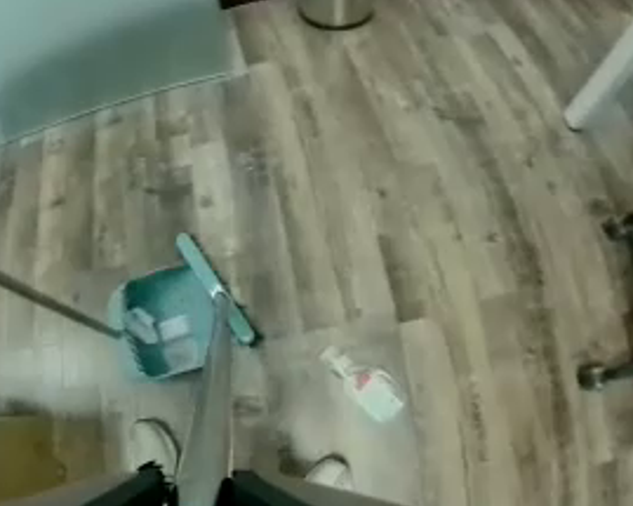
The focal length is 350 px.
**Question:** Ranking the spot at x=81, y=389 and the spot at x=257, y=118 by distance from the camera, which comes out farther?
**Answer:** The spot at x=257, y=118.

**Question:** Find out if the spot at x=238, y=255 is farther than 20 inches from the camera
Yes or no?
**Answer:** Yes.

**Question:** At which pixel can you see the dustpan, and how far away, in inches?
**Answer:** x=158, y=318, 28.5 inches

